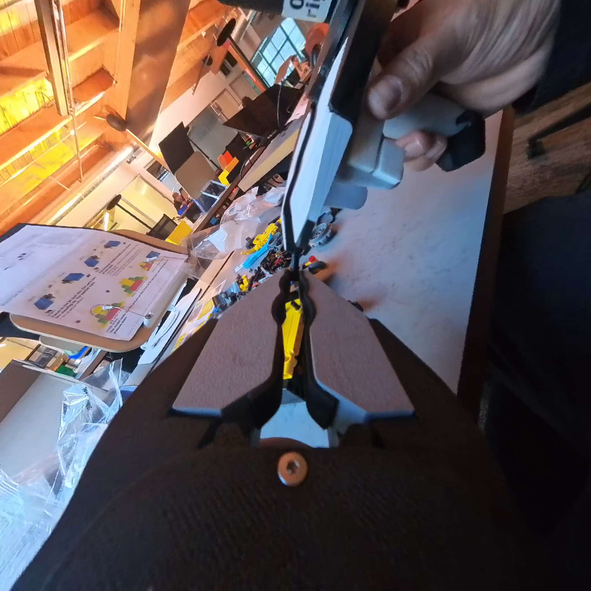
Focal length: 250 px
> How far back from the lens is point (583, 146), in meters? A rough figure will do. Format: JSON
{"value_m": 0.88}
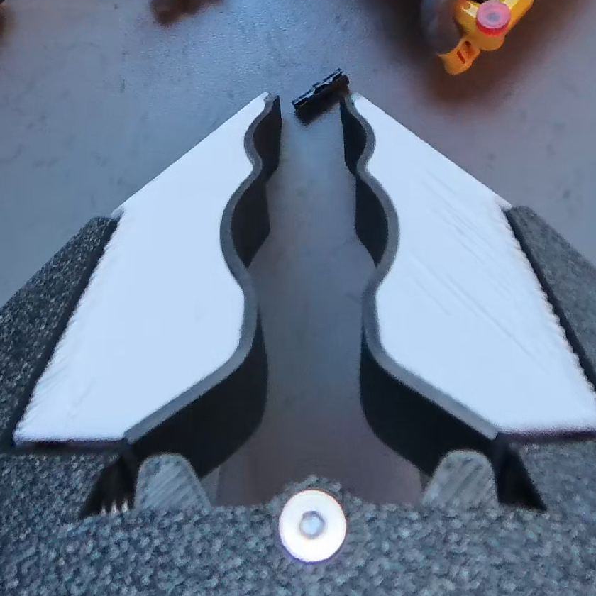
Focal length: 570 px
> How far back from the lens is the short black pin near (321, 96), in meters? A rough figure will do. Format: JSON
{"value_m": 0.14}
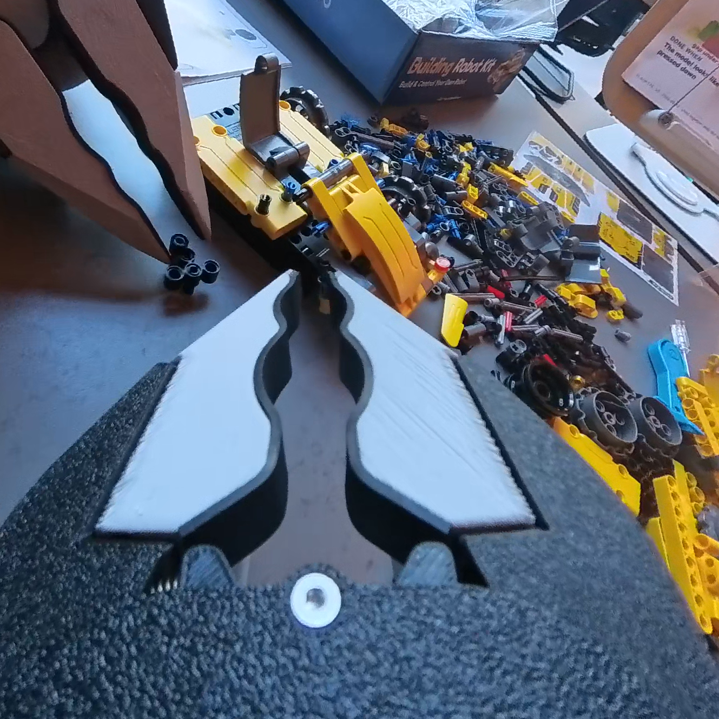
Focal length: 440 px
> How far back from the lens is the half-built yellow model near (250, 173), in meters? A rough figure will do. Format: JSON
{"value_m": 0.19}
